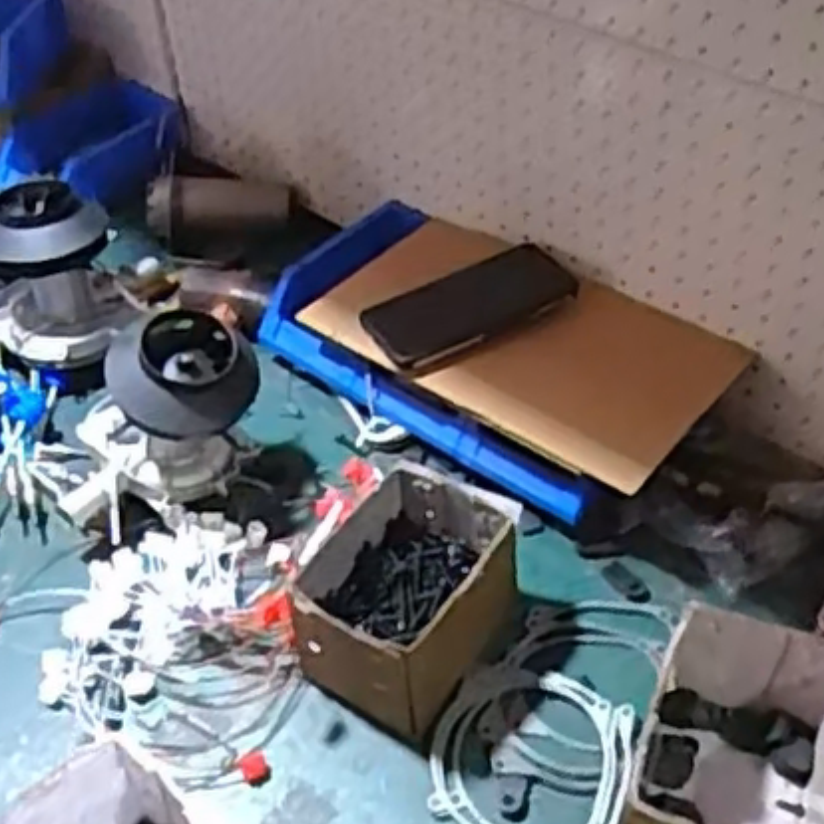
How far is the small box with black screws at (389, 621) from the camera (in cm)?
79.2
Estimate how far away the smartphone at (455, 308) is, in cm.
94.7
